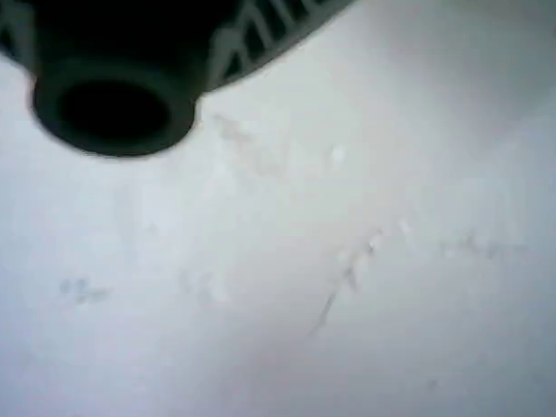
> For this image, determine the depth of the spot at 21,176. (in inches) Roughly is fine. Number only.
8
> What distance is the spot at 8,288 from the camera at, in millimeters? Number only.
213
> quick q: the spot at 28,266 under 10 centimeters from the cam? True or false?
false
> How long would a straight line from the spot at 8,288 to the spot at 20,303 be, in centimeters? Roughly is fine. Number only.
1
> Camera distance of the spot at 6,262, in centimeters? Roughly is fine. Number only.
21
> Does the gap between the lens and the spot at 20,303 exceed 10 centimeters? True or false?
true
